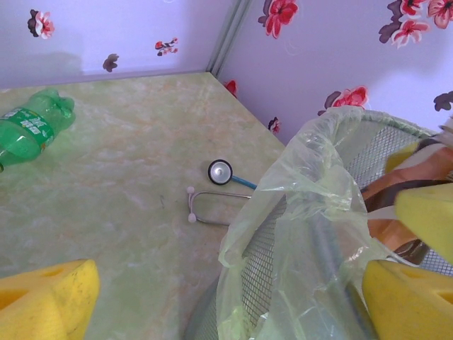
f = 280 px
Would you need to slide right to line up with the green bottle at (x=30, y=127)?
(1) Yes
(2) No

(2) No

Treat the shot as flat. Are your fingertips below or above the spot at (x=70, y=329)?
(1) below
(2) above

(2) above

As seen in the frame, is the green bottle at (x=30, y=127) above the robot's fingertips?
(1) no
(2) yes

(2) yes

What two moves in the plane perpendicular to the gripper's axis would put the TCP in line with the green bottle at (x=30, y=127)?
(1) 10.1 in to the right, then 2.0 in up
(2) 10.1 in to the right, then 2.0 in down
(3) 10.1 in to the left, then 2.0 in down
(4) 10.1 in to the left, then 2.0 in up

(3) 10.1 in to the left, then 2.0 in down

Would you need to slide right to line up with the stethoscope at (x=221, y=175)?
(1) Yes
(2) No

(2) No

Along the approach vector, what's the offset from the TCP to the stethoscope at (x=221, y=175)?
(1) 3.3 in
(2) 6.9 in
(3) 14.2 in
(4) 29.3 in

(3) 14.2 in

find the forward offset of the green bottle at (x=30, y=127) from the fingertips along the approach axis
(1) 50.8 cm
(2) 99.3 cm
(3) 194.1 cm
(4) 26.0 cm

(4) 26.0 cm

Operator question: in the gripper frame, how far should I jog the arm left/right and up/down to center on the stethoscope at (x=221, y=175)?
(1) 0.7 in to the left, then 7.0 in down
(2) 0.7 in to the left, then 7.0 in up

(1) 0.7 in to the left, then 7.0 in down

